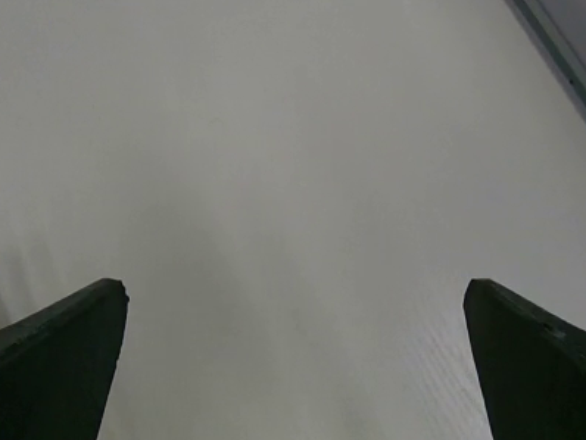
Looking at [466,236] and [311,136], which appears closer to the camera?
[466,236]

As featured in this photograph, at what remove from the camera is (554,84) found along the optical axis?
430 mm

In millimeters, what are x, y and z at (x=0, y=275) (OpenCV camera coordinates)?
(-225, 43, 449)

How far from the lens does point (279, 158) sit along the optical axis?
44.4cm

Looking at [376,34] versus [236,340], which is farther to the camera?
[376,34]

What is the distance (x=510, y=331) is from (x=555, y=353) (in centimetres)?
2.0

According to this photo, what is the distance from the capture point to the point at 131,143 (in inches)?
18.31

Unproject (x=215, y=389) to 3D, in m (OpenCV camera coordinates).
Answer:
(-0.053, 0.117, 0.402)

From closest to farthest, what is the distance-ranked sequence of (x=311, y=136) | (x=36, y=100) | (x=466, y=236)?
(x=466, y=236) → (x=311, y=136) → (x=36, y=100)

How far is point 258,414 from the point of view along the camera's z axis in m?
0.393

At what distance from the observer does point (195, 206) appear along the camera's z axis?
1.450 ft

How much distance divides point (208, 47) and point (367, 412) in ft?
1.027

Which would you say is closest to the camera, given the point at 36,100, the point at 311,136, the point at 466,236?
the point at 466,236

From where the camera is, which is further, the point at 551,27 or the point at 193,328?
the point at 551,27

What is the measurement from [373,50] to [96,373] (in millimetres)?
387

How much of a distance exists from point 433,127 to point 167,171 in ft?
0.684

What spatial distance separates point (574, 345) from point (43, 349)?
0.311ft

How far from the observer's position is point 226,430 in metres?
0.393

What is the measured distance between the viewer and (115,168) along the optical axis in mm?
461

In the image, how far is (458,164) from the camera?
423 mm

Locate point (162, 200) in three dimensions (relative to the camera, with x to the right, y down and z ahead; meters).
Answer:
(-0.100, -0.015, 0.447)

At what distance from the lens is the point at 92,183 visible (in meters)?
0.460

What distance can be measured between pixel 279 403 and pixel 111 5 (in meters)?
0.367
